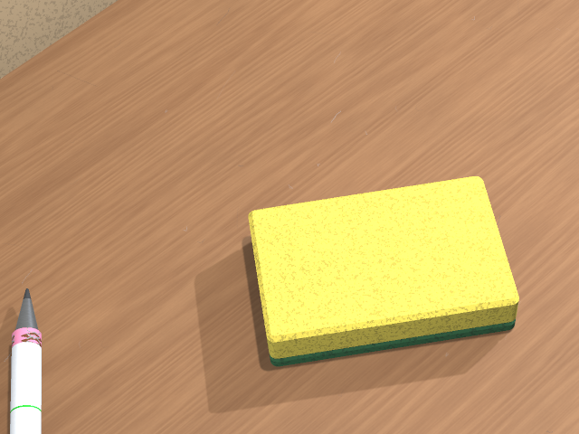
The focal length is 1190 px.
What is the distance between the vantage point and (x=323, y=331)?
505 millimetres

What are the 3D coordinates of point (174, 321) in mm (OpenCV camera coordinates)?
(-52, 47, 540)

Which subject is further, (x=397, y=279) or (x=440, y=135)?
(x=440, y=135)

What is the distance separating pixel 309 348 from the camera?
513mm

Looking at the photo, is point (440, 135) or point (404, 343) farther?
point (440, 135)

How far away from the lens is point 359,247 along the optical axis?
0.528 metres

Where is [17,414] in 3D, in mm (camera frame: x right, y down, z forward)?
(-114, 83, 503)

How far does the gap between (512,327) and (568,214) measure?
0.070m

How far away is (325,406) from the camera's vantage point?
0.510m

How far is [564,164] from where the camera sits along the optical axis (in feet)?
1.898

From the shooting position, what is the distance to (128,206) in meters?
0.580

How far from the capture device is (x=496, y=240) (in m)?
0.526

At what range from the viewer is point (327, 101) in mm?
612

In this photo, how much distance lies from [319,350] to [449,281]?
0.063m

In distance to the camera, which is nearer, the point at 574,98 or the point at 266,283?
the point at 266,283

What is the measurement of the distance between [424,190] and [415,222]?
19 mm

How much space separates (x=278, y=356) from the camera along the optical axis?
51.4cm

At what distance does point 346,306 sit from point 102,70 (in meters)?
0.211

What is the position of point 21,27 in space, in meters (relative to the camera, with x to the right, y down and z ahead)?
(-0.141, -0.099, 0.626)

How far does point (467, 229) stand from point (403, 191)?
0.035m

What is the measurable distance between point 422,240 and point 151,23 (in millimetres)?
218
